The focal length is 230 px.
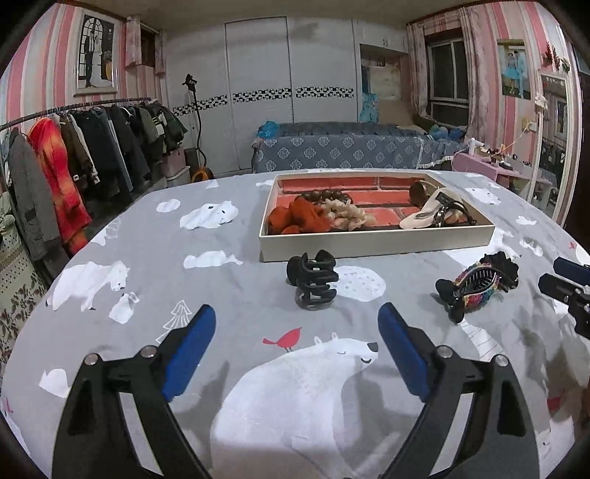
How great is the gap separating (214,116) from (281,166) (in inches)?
89.88

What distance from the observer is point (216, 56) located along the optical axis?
2.372 m

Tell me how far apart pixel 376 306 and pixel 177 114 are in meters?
3.803

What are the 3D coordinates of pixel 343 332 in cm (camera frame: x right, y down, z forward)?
(4.0, 7.4, 17.2)

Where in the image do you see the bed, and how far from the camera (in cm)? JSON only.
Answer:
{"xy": [207, 295], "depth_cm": 21.8}

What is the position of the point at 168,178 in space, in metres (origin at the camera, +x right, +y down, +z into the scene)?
(-1.538, -0.768, 2.377)

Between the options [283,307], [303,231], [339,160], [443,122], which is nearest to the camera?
[283,307]

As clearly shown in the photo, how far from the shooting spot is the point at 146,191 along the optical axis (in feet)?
5.968

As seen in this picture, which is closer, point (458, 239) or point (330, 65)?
point (458, 239)

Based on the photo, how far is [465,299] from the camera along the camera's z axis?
0.511ft

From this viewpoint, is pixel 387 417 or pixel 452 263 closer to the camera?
pixel 387 417

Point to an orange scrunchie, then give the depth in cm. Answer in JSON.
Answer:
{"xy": [299, 217], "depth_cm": 25.5}

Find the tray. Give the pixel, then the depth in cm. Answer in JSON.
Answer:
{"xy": [376, 247], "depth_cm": 24.8}

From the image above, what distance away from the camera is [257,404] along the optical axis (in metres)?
0.123

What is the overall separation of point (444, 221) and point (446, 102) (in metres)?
3.435

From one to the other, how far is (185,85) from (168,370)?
151.11 inches

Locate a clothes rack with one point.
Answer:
(85, 147)

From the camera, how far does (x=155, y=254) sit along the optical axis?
0.930 ft

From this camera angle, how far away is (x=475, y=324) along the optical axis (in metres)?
0.150

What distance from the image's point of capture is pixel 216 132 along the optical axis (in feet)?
9.960

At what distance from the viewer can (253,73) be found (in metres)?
2.625
